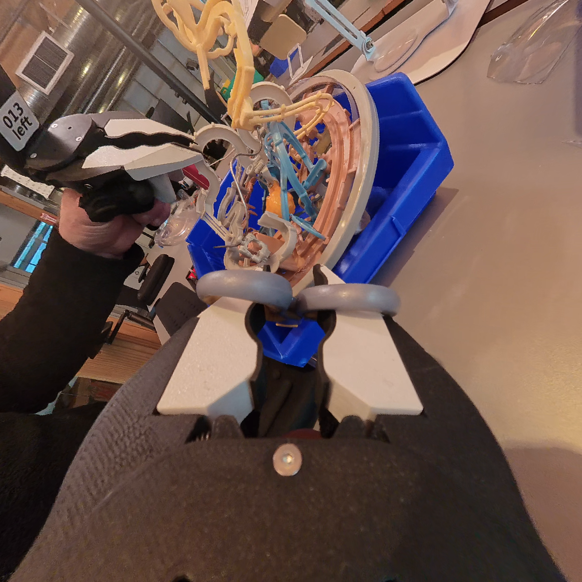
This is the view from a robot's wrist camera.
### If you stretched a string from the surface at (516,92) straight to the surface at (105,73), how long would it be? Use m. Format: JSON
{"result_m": 6.95}

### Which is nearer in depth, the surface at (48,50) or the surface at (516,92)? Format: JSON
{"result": "surface at (516,92)"}

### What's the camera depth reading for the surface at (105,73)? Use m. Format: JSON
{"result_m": 4.60}

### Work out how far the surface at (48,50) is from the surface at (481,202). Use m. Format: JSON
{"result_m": 5.51}

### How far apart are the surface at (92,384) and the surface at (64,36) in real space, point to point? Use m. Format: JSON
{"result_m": 4.71}

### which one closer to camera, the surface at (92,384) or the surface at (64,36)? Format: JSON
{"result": "surface at (92,384)"}

